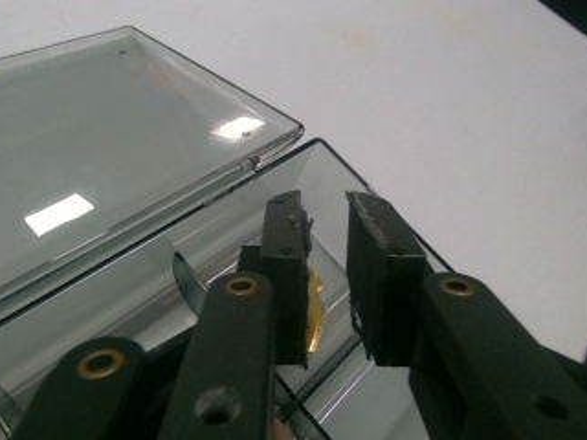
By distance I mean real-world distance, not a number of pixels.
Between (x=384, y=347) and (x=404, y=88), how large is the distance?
0.21 m

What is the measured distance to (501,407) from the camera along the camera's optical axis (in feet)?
0.16

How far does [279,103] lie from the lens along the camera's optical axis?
0.21 m

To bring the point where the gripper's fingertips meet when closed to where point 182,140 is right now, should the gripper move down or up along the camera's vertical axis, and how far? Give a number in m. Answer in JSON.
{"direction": "up", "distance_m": 0.044}

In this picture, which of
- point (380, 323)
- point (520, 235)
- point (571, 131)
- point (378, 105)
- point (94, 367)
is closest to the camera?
point (94, 367)

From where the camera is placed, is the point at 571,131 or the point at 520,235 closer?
the point at 520,235

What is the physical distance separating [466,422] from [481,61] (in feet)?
1.00

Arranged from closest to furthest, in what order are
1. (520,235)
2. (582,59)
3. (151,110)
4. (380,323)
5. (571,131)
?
(380,323) → (151,110) → (520,235) → (571,131) → (582,59)

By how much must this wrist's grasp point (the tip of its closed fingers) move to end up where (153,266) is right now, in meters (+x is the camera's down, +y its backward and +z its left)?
(0.008, -0.013, 0.052)

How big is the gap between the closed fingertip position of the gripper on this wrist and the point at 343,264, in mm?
57

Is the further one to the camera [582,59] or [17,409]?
[582,59]

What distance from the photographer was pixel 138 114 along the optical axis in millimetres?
183

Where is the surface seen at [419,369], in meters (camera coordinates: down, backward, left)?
(0.030, -0.079, -0.025)

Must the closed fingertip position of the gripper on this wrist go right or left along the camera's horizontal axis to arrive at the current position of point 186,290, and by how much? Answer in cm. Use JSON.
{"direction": "left", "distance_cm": 4.4}

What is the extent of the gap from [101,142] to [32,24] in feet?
0.27

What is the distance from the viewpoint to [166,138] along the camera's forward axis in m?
0.18

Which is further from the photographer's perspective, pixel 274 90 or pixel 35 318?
pixel 274 90

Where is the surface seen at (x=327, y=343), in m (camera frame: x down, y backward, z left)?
(0.048, -0.153, -0.013)

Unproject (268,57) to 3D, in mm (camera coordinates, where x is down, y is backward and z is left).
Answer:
(-94, -230, 15)

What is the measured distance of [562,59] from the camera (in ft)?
1.11

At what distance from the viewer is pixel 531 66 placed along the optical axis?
317 millimetres

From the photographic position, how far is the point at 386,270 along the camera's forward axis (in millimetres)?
80

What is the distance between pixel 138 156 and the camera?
0.17m

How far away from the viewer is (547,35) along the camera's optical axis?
0.35m

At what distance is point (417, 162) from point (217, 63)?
0.12 m

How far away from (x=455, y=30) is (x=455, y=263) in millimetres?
213

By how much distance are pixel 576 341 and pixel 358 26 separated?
0.23 meters
